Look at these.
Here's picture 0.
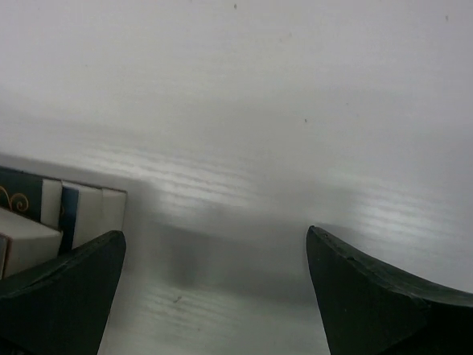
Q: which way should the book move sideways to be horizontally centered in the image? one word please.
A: Right
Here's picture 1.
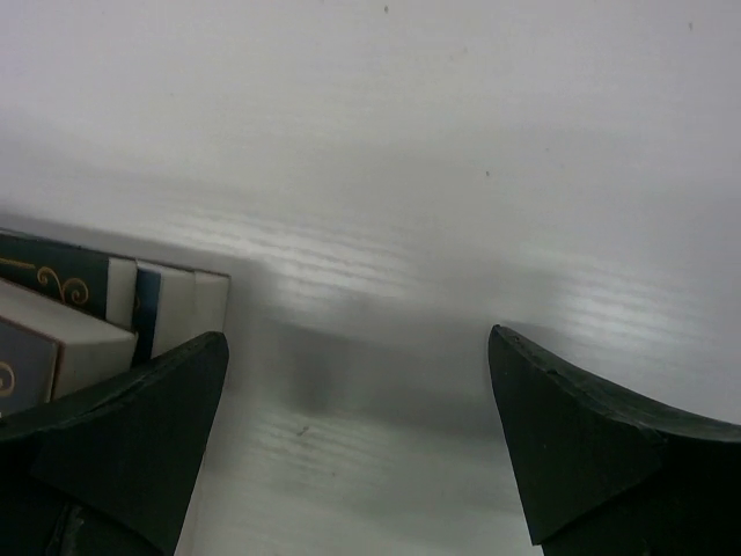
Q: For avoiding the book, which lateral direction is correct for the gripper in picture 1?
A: Right
